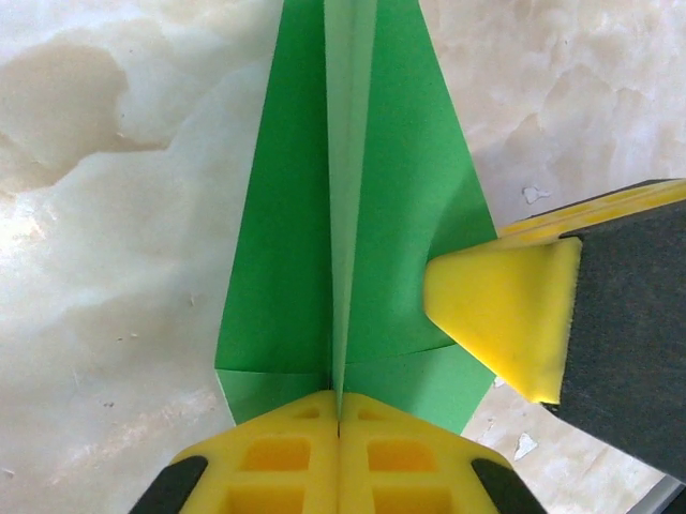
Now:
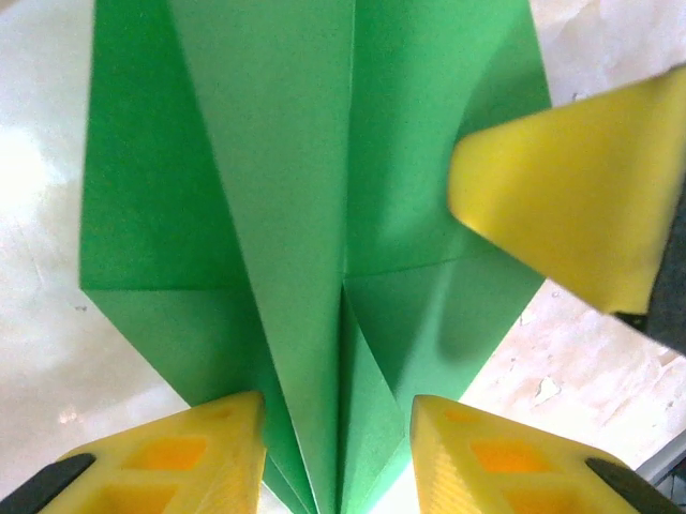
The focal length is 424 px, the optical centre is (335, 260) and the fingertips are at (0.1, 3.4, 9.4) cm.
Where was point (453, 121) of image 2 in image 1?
[425, 245]
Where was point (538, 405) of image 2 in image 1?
[519, 459]
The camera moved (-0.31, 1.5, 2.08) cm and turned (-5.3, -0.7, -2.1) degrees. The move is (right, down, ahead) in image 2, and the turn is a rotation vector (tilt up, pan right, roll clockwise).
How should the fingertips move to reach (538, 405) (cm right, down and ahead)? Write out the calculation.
Match in image 1: (519, 459)
Lens distortion: small
With the camera's turn undone = (519, 459) rotated by (5.3, 0.7, 2.1) degrees = (511, 420)
Shift in x = 511 - 538 = -27 px
Pixels from centre = 511 - 335 = 176 px
Depth = (focal length * move right - pixels from centre * move ahead) / shift = (424 * (-0.31) - 176 * 2.08) / (-27) = (-131.44 - 366.08) / (-27) = -497.52 / (-27) = 18.4 cm
Right of the camera = (x - centre x) * depth / focal length = (538 - 335) * 18.4 / 424 = 8.8 cm
Down from the camera = (y - centre y) * depth / focal length = (405 - 260) * 18.4 / 424 = 6.3 cm
Offset = (right, down, depth) - fingertips = (8.8, 6.3, 18.4) - (0.1, 3.4, 9.4) = (8.7, 2.9, 9.0) cm
Would closing now pinch that exact spot? no
